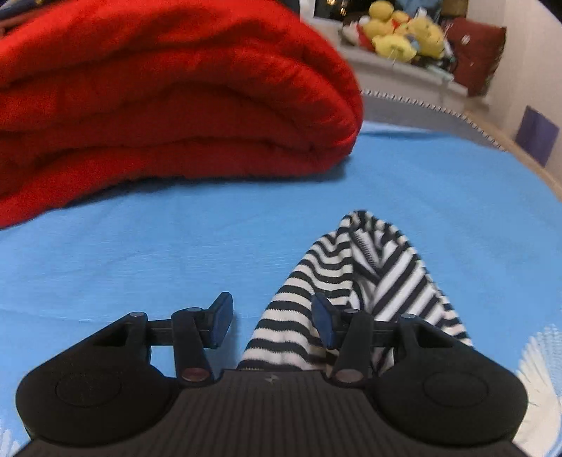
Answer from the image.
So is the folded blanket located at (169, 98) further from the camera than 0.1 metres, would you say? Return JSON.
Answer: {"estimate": true}
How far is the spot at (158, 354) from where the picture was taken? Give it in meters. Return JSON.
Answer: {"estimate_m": 0.162}
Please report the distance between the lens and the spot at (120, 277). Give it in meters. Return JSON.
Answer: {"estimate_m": 0.208}
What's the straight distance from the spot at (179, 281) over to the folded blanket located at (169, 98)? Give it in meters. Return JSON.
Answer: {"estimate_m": 0.164}
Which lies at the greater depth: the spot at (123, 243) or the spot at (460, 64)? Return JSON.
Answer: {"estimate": "spot at (460, 64)"}
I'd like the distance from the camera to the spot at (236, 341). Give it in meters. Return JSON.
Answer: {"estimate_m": 0.183}
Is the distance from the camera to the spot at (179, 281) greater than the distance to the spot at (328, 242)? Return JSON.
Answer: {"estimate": false}
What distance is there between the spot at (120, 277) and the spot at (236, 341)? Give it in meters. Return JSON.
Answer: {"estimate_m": 0.123}
